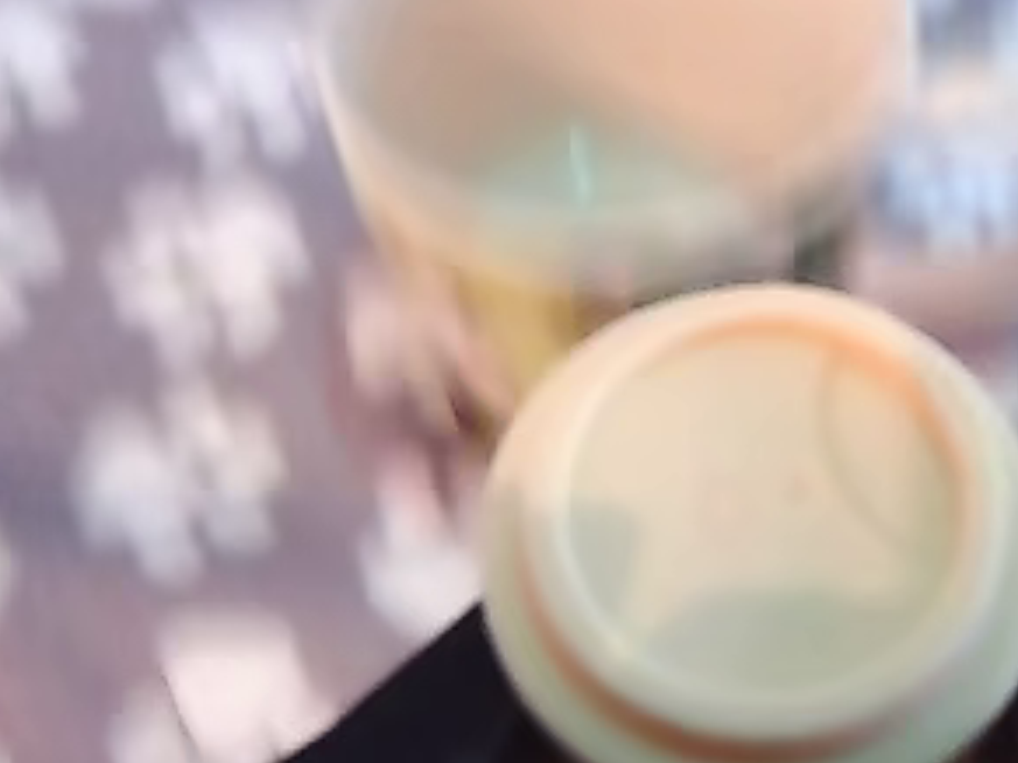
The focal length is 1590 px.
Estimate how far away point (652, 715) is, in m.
0.090
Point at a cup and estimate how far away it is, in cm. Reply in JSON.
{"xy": [764, 516], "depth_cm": 9.7}
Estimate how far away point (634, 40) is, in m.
0.252
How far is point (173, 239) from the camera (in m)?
0.285
